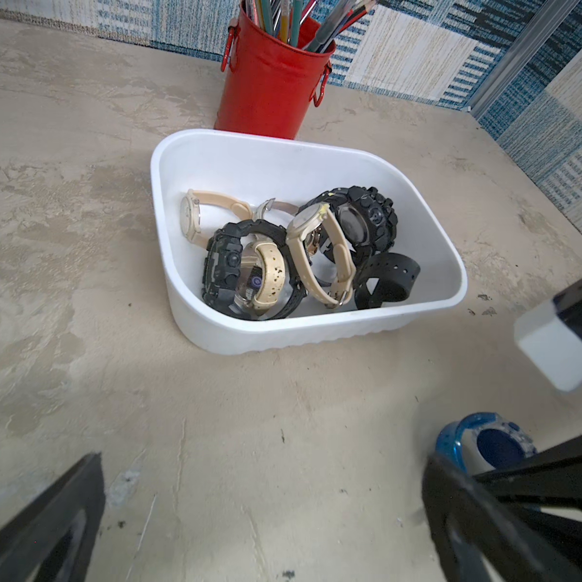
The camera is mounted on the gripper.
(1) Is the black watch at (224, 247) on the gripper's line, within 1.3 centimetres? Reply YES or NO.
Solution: NO.
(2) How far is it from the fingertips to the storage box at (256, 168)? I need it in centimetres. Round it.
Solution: Around 24 centimetres.
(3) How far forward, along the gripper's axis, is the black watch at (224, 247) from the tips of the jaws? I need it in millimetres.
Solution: Around 138 millimetres.
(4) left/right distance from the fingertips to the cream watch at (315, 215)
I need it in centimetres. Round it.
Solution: Right by 4 centimetres.
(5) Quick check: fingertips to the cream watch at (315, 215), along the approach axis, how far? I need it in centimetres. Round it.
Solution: Around 17 centimetres.
